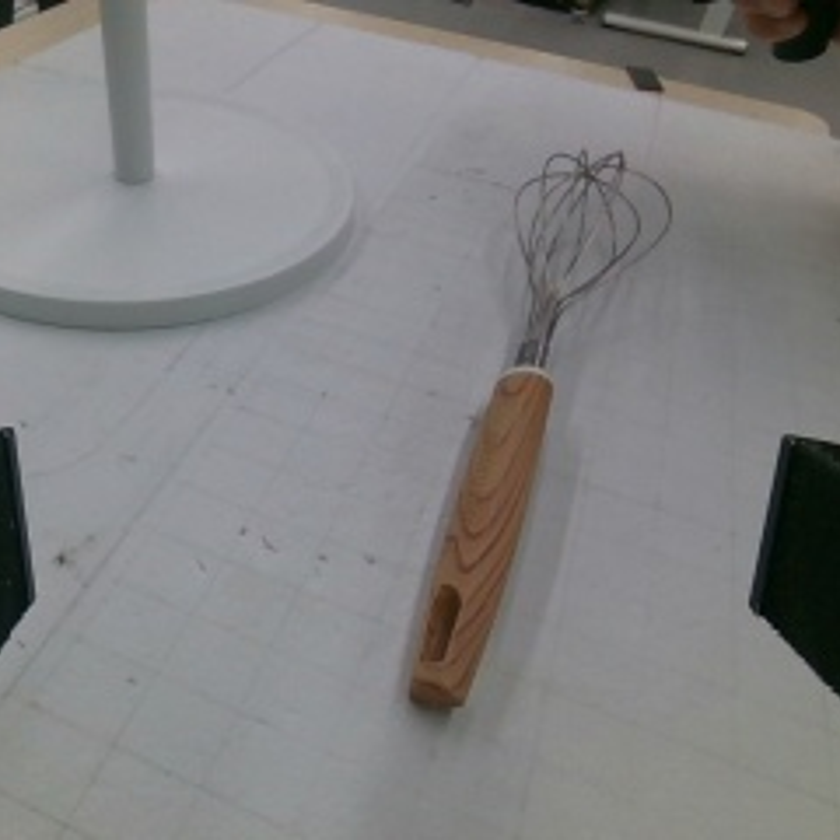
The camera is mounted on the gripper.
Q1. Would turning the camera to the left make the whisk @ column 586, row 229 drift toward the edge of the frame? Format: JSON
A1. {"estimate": "yes"}

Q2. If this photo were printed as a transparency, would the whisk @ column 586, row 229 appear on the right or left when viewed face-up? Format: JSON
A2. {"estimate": "right"}

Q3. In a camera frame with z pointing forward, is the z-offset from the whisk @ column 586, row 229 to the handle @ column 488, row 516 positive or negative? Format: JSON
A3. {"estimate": "negative"}

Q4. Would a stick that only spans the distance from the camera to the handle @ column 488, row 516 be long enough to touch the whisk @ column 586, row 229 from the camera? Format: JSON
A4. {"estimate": "no"}

